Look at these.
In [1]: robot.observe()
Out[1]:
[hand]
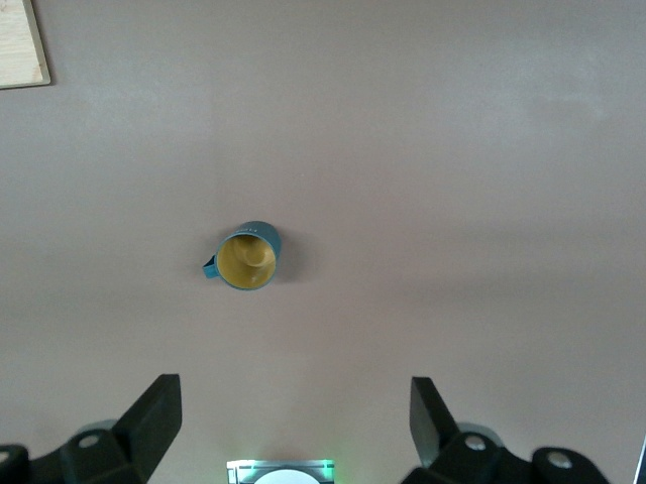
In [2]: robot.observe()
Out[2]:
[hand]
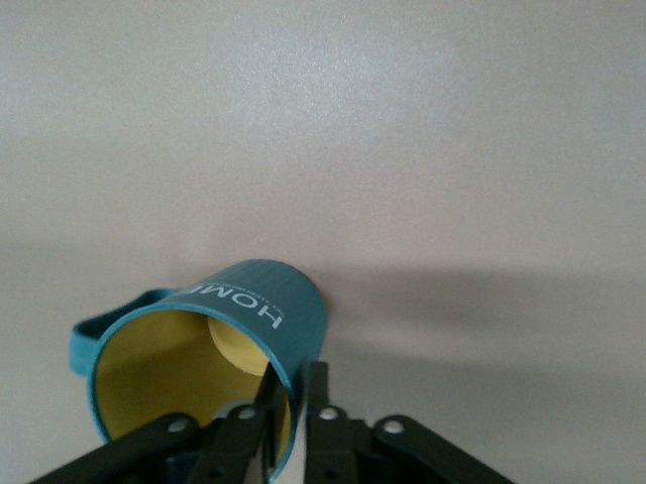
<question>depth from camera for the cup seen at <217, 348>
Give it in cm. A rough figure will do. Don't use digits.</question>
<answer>twenty-three centimetres</answer>
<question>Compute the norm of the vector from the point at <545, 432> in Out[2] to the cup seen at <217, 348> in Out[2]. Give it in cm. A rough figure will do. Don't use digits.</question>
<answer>nineteen centimetres</answer>
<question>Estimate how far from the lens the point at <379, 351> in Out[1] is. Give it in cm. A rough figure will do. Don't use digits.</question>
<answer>sixty-seven centimetres</answer>
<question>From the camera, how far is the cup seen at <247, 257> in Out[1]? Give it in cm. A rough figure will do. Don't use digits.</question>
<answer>sixty-two centimetres</answer>
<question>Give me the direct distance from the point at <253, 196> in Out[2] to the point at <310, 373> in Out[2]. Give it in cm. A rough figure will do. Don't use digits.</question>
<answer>eleven centimetres</answer>
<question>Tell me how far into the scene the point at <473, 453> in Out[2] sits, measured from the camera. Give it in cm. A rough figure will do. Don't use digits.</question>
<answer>twenty-three centimetres</answer>
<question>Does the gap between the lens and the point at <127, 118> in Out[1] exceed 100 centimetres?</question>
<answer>no</answer>
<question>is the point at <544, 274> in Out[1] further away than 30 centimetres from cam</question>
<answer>yes</answer>
